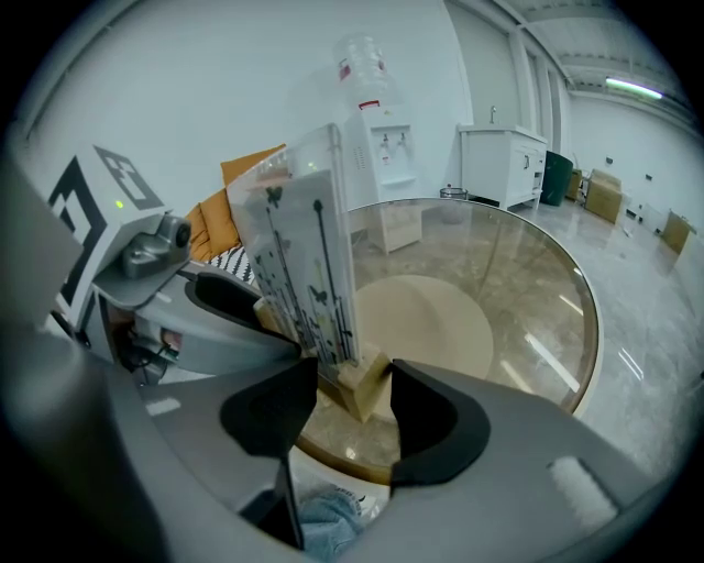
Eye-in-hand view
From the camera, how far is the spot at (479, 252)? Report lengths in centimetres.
Around 38.0 centimetres
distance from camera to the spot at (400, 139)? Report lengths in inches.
Around 26.6 inches
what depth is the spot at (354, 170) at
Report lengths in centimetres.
Around 90.9 centimetres
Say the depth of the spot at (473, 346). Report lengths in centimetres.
Around 31.3 centimetres
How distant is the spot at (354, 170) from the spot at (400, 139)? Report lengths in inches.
Around 13.1 inches
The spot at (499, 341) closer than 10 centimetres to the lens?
No
